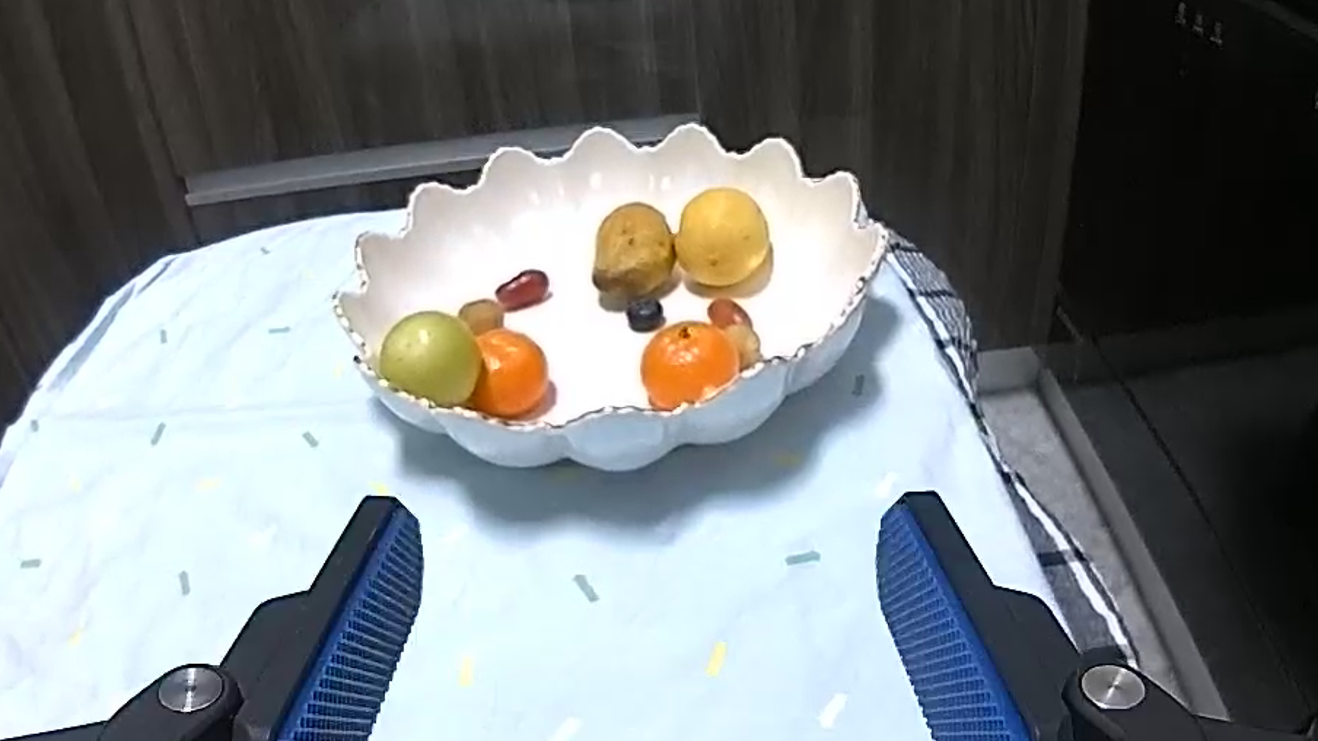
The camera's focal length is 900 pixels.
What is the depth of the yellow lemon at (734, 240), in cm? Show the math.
Real span ≈ 5.3 cm
Opposite edges: (675, 240), (770, 240)
Span in the image = 770 - 675 = 95 px
Depth = focal length * real span / span in the image = 900 * 5.3 / 95 = 50.2 cm
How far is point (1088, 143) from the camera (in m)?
0.84
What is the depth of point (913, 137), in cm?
90.6
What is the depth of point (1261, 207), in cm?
55.2
